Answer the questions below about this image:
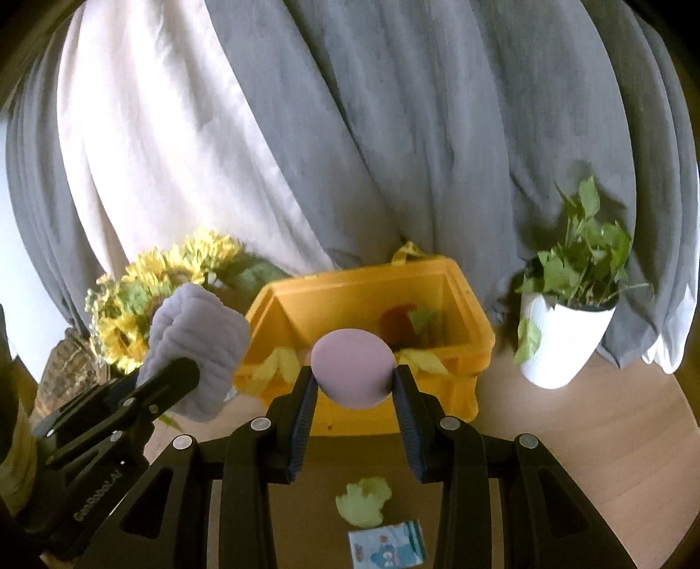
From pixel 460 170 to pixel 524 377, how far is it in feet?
0.982

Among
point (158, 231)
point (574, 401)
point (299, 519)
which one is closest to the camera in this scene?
point (299, 519)

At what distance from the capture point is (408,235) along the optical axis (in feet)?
1.251

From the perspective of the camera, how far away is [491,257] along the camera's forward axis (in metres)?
0.343

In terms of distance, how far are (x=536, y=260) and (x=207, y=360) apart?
371mm

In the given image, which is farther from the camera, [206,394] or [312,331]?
[312,331]

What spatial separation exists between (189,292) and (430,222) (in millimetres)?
329

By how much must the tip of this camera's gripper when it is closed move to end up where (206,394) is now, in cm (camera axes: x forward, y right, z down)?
(0.3, -8.7, 1.7)

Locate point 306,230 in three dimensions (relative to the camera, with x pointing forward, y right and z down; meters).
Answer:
(0.447, -0.083, -0.121)

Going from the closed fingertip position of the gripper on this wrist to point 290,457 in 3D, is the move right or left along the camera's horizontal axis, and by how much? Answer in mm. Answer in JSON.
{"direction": "left", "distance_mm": 19}

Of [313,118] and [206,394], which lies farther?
[313,118]

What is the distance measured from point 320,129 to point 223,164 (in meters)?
0.149

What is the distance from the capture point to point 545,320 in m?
0.246

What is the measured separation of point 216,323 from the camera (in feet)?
0.449

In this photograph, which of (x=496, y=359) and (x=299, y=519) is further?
(x=496, y=359)

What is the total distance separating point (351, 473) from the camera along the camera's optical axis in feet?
0.903

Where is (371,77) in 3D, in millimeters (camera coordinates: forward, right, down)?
(235, 20, -261)

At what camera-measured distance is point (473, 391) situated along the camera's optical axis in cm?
30.0

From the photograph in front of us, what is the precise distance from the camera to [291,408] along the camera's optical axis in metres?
0.083

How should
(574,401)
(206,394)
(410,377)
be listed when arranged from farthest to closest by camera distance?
(574,401) > (206,394) > (410,377)

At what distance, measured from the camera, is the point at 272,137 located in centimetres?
34.7

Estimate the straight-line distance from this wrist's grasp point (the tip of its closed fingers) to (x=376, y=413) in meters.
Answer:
0.209

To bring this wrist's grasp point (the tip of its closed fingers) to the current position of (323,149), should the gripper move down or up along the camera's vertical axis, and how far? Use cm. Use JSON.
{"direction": "up", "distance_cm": 21.9}

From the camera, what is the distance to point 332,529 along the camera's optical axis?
0.217m

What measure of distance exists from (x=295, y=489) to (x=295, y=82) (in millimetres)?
488

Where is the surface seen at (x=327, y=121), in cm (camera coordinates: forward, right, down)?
(26.5, -3.2, -20.9)

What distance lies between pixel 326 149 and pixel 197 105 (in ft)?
0.696
